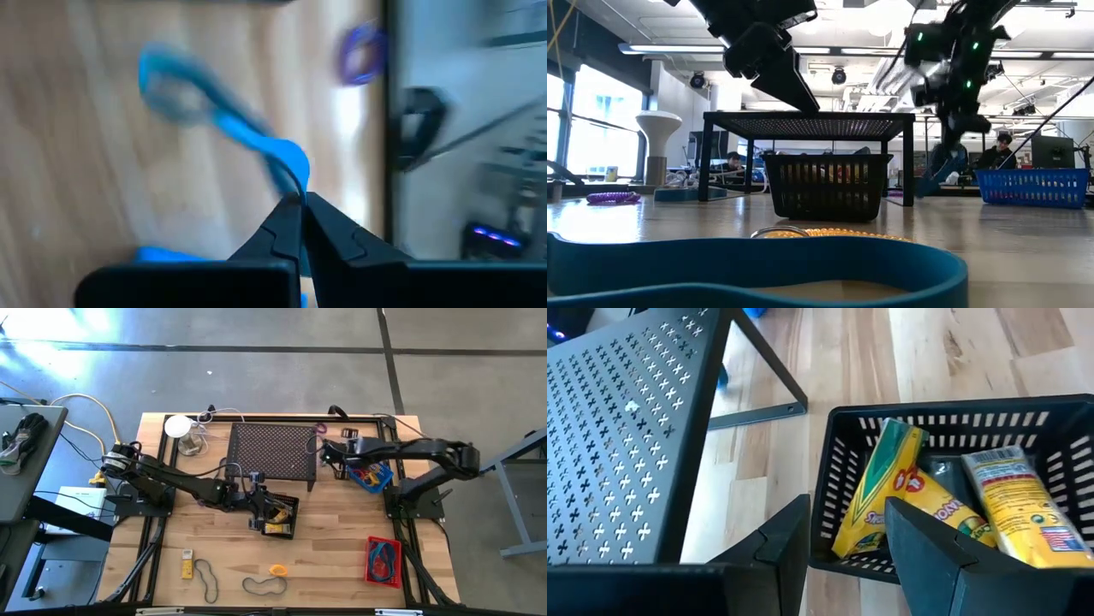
Question: Tell me how far the end effector's fingertips are from the black basket located at x=957, y=416.
1. 113 millimeters 2. 60 millimeters 3. 211 millimeters 4. 32 millimeters
Answer: 1

